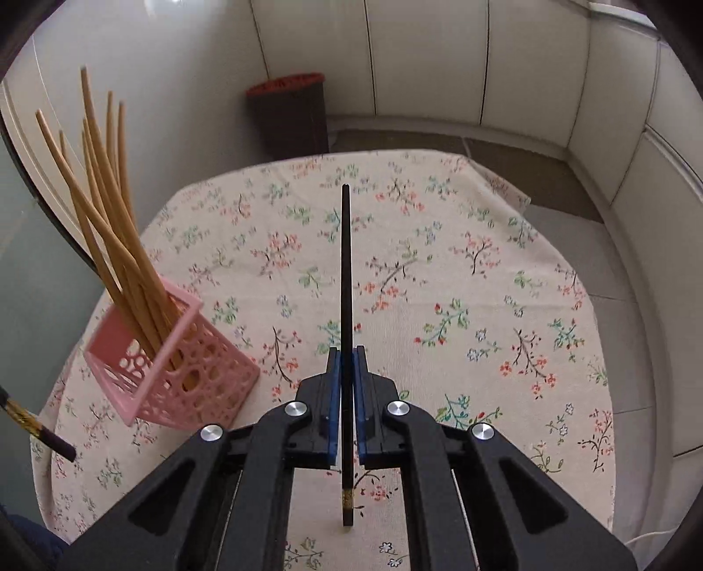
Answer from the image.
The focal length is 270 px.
Q: Camera distance of the surface at column 308, row 160?
Options: 0.51 metres | 0.35 metres
A: 0.35 metres
Q: If I drew a straight line from the surface at column 308, row 160 to the surface at column 142, row 183, how long would it be?
Options: 0.20 metres | 0.84 metres | 1.72 metres | 0.41 metres
A: 0.41 metres
Q: Is the surface at column 480, row 250 more in the foreground than the surface at column 320, row 143?
Options: Yes | No
A: Yes
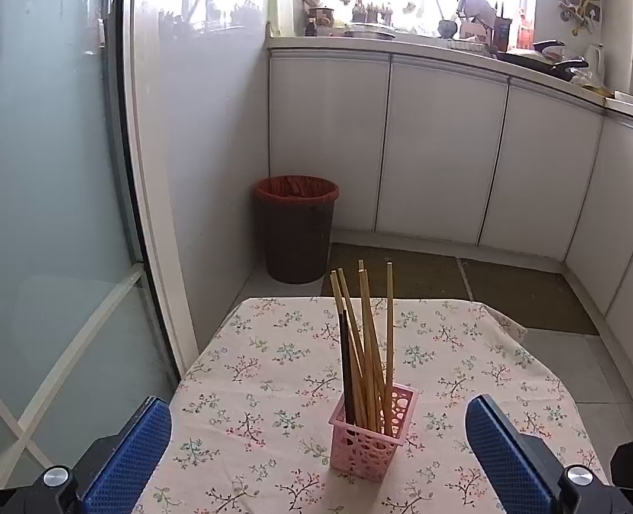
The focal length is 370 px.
Q: Camera distance of the surface at column 454, row 92?
Options: 0.67 metres | 0.43 metres | 1.06 metres | 1.67 metres
A: 1.06 metres
Q: If I drew a straight line from the surface at column 28, row 314 to the surface at column 129, row 289, how long would it be?
Options: 0.10 metres | 0.17 metres
A: 0.17 metres
Q: Is the surface at column 578, row 506 more in the foreground than the surface at column 498, row 127?
Options: Yes | No
A: Yes
